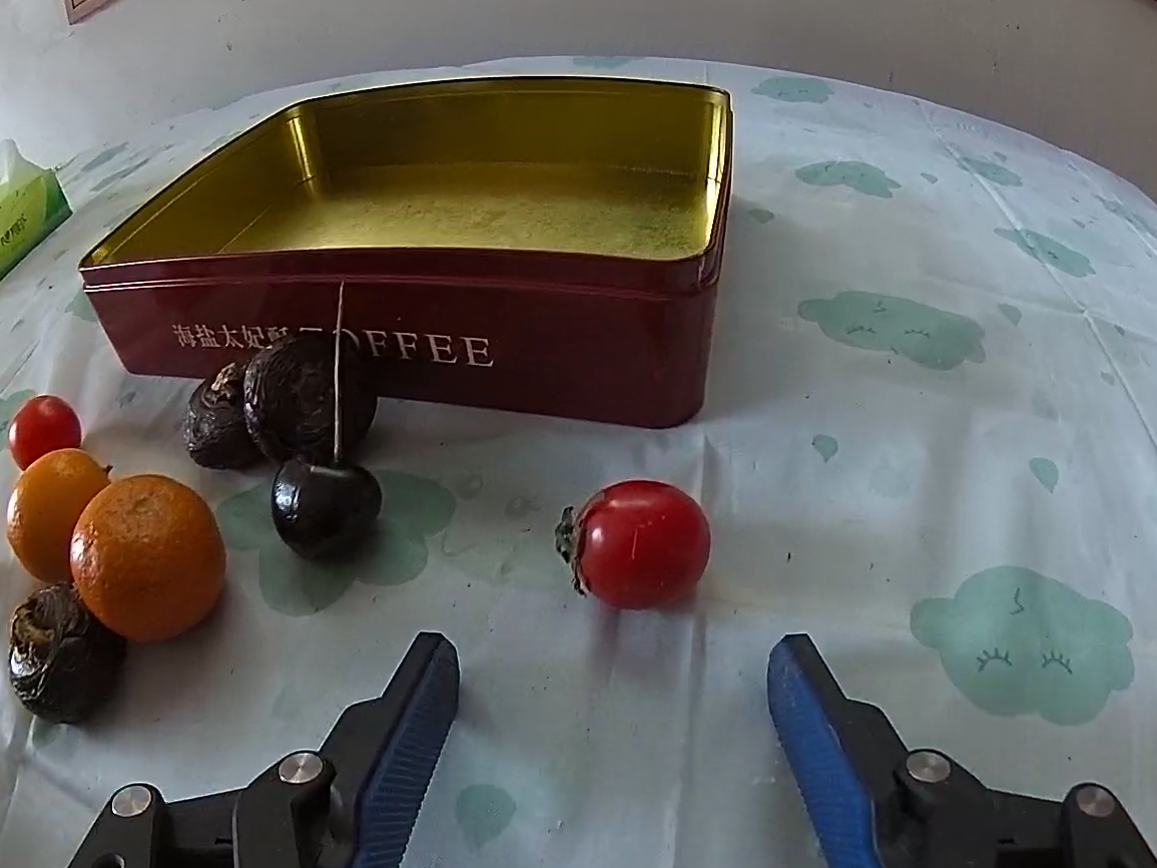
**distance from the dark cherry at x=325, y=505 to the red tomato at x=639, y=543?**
0.071 m

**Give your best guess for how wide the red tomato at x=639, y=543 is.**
0.032 m

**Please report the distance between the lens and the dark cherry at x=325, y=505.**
0.129 m

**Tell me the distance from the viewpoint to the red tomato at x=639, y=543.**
0.119 m

